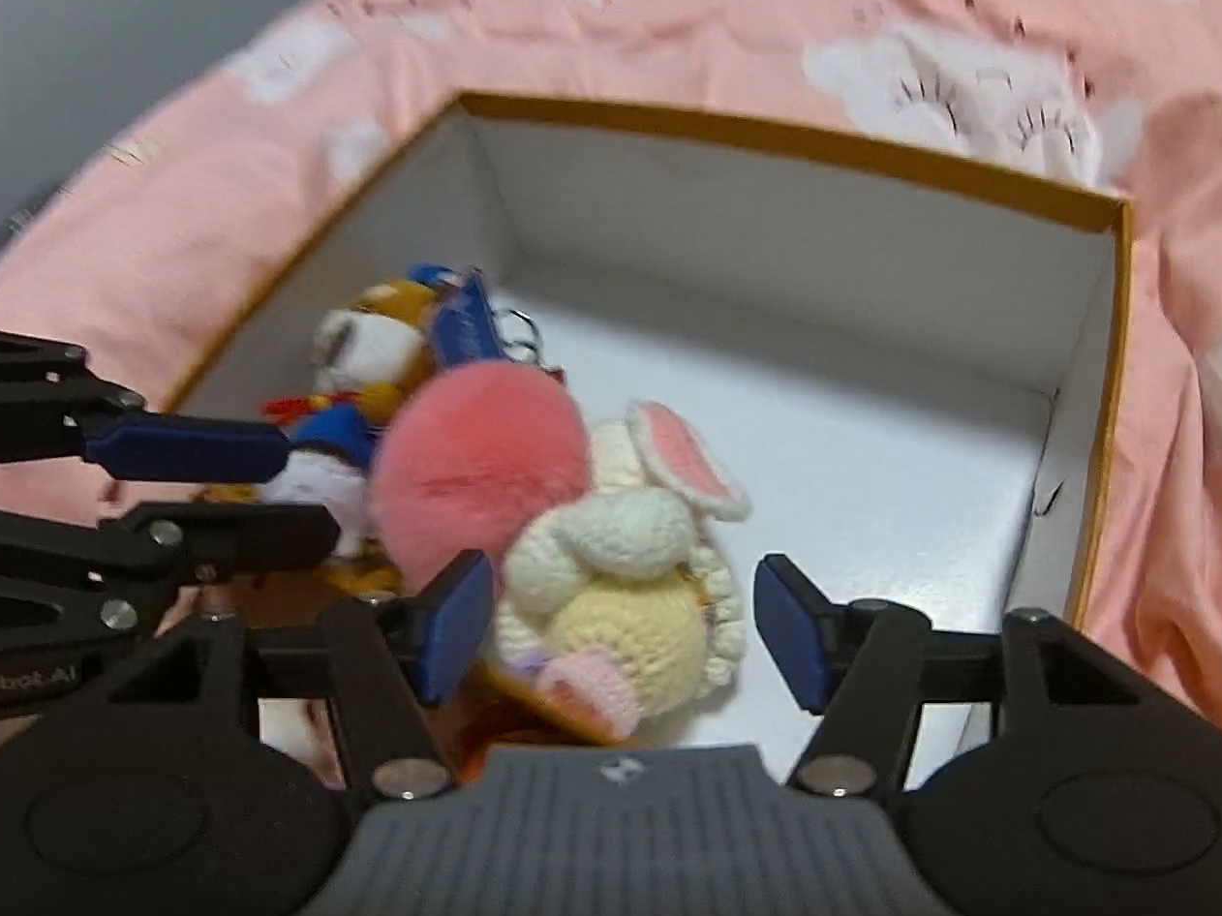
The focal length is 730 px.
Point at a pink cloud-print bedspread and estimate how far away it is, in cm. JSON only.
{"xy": [1023, 26], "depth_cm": 47.0}
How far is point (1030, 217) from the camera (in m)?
0.226
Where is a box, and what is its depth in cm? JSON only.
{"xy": [888, 332], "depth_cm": 31.2}
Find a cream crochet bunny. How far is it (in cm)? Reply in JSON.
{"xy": [619, 607], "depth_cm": 21.1}
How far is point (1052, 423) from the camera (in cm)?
27.0
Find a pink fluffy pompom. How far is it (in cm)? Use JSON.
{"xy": [490, 445], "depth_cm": 22.7}
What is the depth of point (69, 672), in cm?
9.0
